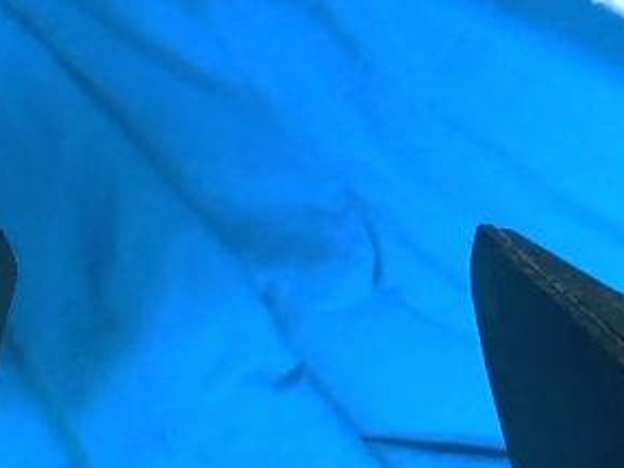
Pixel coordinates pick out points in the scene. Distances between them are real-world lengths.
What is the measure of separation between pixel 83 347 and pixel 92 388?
1.3 cm

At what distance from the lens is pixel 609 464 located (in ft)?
0.31

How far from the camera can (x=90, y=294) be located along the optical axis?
212mm

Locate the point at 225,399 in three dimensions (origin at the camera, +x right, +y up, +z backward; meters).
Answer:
(-0.024, -0.045, -0.239)

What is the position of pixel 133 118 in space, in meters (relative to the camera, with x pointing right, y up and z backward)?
(-0.042, 0.027, -0.198)

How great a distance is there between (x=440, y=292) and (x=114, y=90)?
0.11 meters

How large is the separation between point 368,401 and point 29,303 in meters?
0.10

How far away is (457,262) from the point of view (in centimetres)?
24.8

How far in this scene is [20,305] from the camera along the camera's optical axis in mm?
206

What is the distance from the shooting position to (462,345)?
0.867 feet

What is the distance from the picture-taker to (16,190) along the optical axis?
7.69 inches

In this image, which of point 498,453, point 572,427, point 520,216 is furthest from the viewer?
point 498,453

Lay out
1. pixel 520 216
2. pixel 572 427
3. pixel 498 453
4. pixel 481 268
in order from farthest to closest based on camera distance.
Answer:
pixel 498 453 → pixel 520 216 → pixel 481 268 → pixel 572 427

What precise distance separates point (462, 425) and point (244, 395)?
77 mm

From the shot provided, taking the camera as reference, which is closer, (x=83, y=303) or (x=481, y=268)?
(x=481, y=268)

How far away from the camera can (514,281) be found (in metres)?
0.13

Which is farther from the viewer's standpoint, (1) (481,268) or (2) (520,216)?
(2) (520,216)

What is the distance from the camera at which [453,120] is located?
0.23m

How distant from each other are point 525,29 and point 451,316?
87 mm

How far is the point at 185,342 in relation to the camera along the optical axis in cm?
22.7

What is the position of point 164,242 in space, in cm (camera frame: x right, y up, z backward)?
(-3.7, -0.2, -21.4)

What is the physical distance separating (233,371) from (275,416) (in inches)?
0.84
